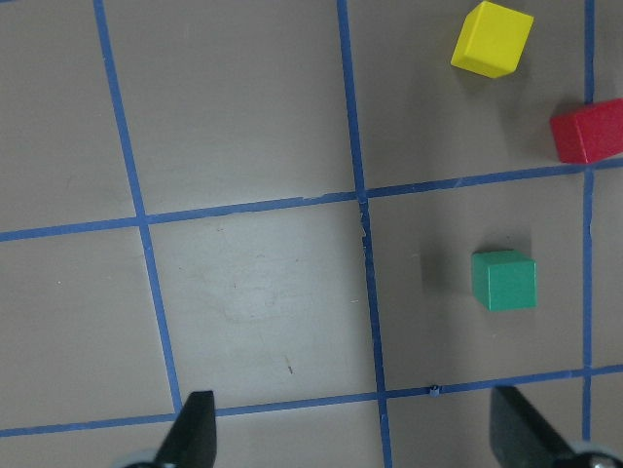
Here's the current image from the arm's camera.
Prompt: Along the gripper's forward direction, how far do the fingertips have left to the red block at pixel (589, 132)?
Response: 28.0 centimeters.

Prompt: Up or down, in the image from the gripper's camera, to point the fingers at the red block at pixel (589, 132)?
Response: Up.

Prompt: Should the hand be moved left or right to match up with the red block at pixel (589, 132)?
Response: Right.

